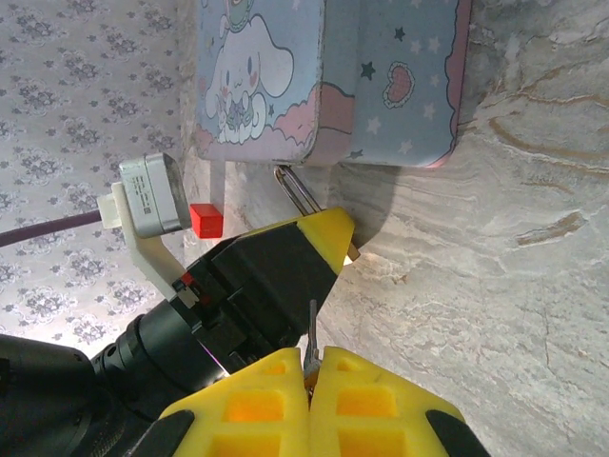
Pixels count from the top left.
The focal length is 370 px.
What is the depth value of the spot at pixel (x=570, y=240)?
approximately 13 cm
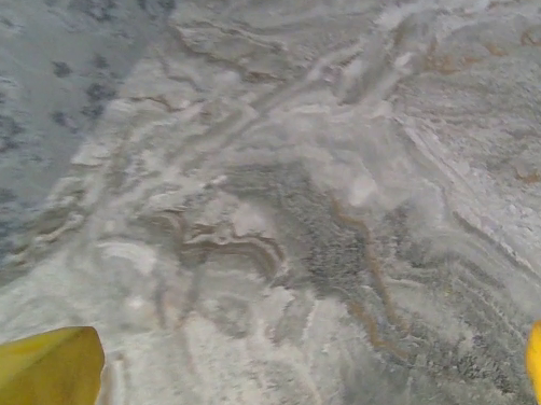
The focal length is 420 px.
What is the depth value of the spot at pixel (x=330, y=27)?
approximately 24 cm
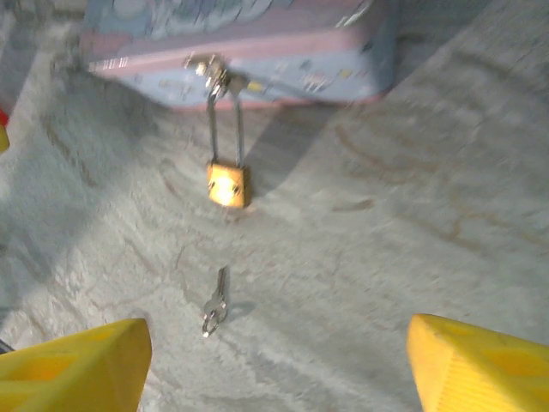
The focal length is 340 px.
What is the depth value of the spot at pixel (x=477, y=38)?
approximately 17 cm
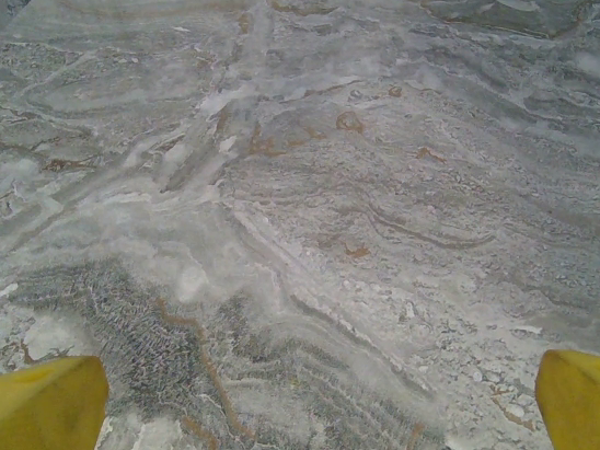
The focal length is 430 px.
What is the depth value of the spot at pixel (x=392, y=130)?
approximately 21 cm
